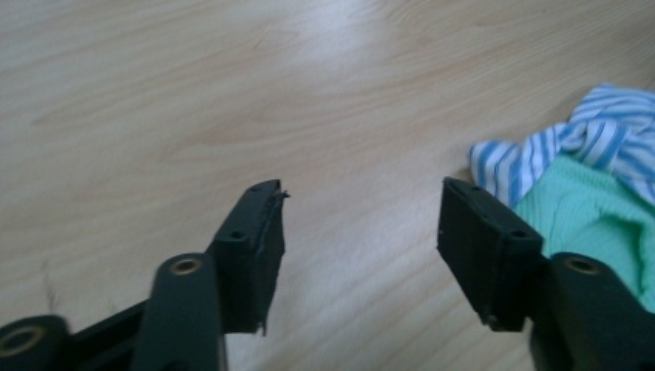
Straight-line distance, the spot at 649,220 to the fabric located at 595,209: 22 millimeters.
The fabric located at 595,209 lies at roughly 157 millimeters from the camera.
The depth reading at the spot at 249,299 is 72 millimeters.
